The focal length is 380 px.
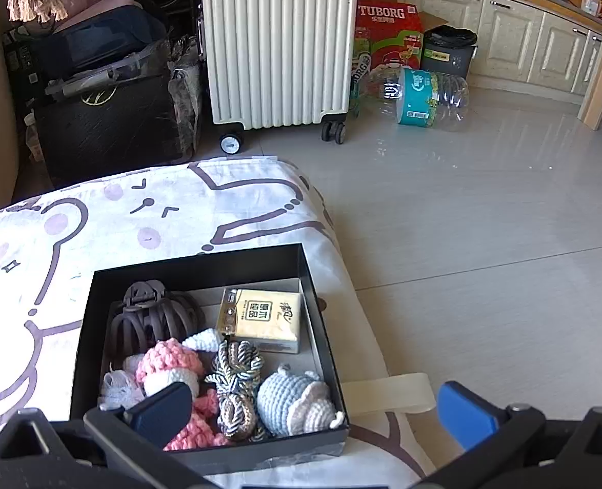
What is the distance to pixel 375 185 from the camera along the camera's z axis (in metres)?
0.84

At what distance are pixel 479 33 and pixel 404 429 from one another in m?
1.56

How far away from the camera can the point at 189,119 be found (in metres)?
0.85

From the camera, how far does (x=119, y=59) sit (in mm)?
775

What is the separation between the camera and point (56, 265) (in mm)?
419

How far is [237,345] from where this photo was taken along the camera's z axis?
300 mm

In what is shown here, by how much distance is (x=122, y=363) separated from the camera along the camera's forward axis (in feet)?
0.98

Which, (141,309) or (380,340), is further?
(380,340)

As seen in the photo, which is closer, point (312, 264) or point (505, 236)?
point (312, 264)

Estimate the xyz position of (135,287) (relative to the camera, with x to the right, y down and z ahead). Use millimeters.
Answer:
(-153, 37, 328)

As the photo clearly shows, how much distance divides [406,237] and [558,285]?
330mm

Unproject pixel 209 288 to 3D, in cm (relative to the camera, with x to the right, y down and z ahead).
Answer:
(-8.7, 4.1, 35.7)

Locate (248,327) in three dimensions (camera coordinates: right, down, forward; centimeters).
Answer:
(-4.5, 7.1, 32.2)

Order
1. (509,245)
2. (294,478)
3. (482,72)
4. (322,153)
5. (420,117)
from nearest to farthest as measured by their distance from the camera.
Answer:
(294,478)
(509,245)
(322,153)
(420,117)
(482,72)

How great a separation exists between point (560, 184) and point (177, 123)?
1034mm

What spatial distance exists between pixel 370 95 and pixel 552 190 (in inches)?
23.97

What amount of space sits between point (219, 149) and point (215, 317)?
0.67 metres

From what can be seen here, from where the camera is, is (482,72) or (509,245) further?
(482,72)

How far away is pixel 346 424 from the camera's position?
22.0cm

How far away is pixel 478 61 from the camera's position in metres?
1.36

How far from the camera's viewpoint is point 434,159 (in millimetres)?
934

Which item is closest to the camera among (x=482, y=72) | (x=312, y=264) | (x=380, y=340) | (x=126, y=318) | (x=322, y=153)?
(x=126, y=318)

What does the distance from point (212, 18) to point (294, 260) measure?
0.66 meters
